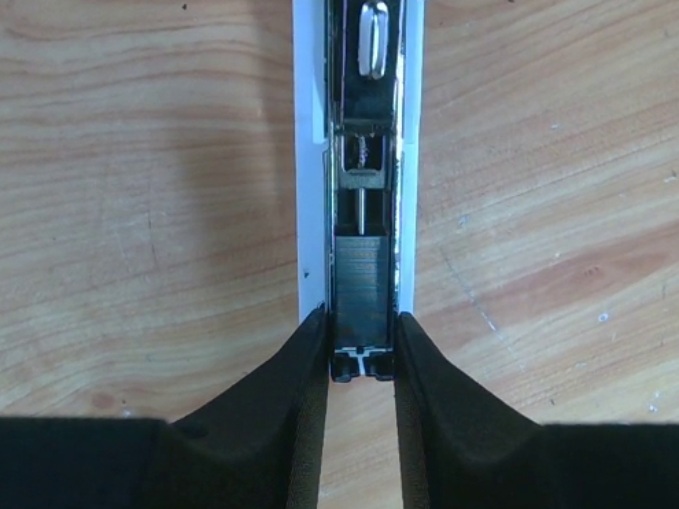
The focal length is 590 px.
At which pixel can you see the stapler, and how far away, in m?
(376, 50), 0.113 m

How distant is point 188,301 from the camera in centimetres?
15.7

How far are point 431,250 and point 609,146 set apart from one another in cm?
5.8

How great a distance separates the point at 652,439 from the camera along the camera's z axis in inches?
1.29

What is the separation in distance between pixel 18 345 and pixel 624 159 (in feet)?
0.559

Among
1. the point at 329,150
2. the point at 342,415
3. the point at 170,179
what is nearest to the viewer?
the point at 329,150

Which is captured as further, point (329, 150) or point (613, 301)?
point (613, 301)

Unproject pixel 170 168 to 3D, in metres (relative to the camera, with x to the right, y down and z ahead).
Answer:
(-0.041, -0.021, 0.147)

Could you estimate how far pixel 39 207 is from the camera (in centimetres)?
14.5

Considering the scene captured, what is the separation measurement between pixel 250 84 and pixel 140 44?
0.026 meters

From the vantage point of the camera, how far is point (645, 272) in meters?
0.175

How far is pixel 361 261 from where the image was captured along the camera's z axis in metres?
0.131

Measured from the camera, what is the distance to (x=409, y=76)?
0.131 m

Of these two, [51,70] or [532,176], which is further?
[532,176]

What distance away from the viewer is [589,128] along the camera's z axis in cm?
16.0

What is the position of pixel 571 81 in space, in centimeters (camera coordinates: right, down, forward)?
(6.2, -4.6, 15.6)

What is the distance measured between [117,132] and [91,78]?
1.3 cm

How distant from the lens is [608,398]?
18.6 centimetres
